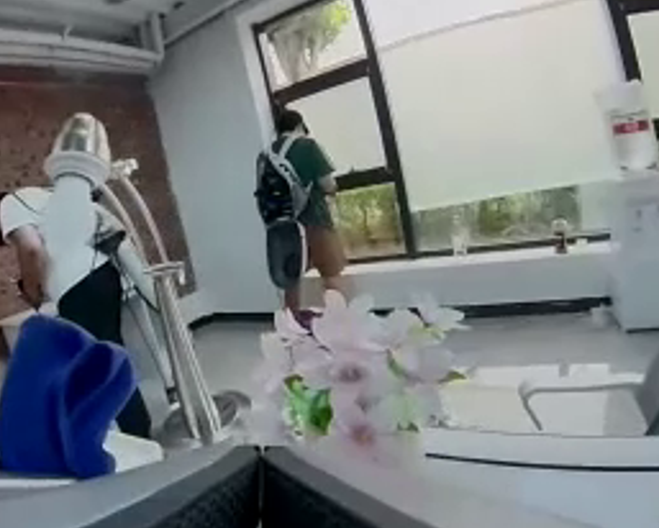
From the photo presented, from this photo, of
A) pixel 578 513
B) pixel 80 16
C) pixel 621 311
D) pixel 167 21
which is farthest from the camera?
pixel 167 21

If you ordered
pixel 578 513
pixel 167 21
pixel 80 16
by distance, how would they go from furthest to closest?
1. pixel 167 21
2. pixel 80 16
3. pixel 578 513

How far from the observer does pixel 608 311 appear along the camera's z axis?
7.173 feet

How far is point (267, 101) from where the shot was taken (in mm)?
3074

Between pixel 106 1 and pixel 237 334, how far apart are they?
2.647m

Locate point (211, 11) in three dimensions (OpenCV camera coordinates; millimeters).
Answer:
(-897, -2059, 2717)

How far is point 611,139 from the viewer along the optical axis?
1.835 meters

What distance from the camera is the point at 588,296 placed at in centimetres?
227.3

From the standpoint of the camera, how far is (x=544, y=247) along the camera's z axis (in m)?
2.600

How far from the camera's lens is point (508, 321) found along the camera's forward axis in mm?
2459

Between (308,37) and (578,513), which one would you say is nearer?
(578,513)

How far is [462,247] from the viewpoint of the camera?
9.046ft

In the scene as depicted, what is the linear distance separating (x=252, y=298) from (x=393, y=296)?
4.218 ft

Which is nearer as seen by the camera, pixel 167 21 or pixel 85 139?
pixel 85 139

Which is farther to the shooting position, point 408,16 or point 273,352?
point 408,16

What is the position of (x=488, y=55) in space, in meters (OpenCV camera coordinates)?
(1.139, -1.441, 2.485)

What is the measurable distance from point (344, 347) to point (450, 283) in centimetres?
246.4

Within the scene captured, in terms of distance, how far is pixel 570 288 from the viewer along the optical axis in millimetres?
2309

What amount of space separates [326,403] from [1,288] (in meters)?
2.779

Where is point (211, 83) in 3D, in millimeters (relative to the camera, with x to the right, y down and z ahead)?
(-976, -1561, 3038)

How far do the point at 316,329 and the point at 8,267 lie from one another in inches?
109.13

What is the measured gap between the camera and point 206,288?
363.1 cm

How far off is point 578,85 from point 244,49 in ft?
8.103
